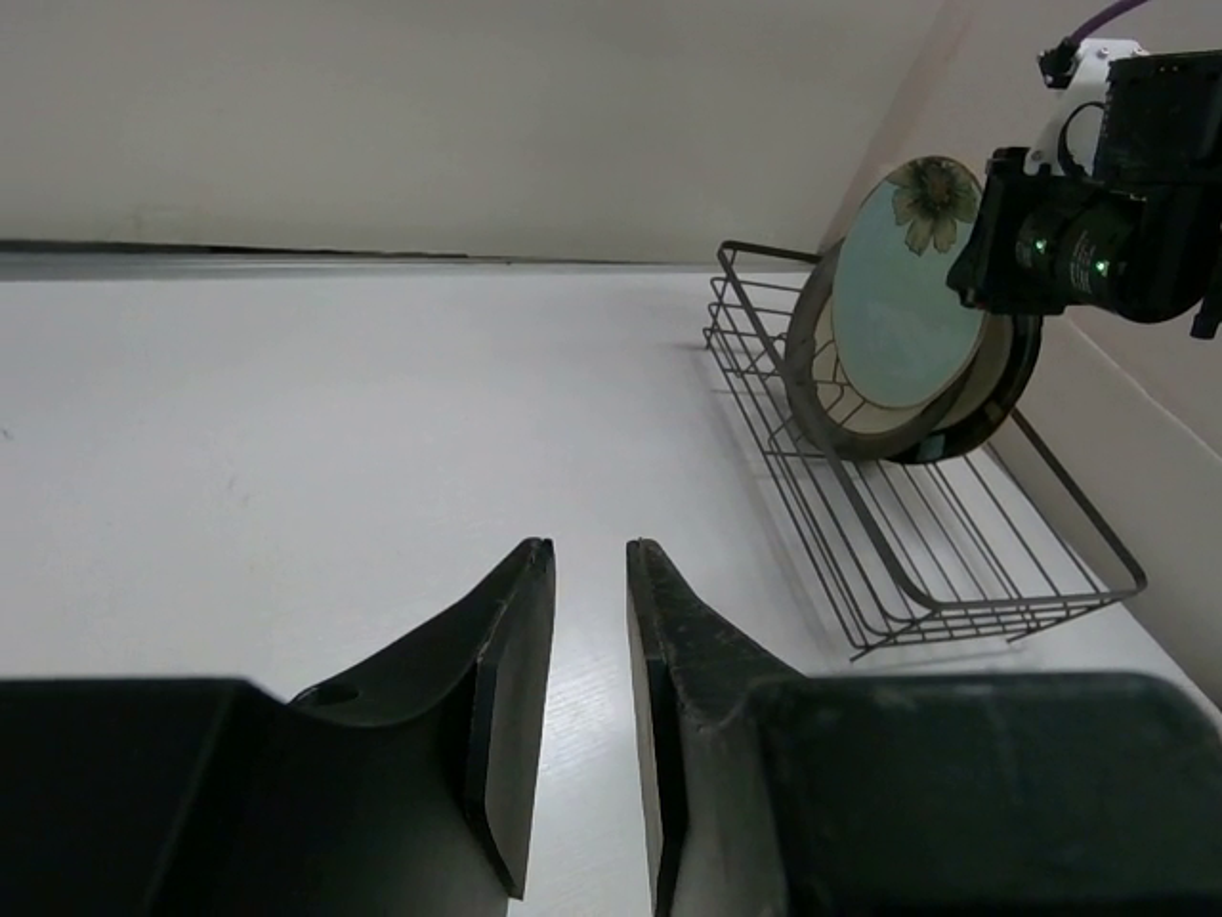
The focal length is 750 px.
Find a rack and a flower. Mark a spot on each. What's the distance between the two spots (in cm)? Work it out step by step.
Rack: at (961, 562), depth ≈ 69.5 cm
Flower: at (936, 195), depth ≈ 60.7 cm
Offset across the image ≈ 31.7 cm
Depth offset = 69.5 - 60.7 = 8.8 cm
Straight-line distance = √(offset across the image² + depth offset²) = √(31.7² + 8.8²) = 32.9 cm
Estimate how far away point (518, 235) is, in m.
0.787
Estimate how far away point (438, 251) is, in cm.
75.6
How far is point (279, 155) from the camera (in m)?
0.615
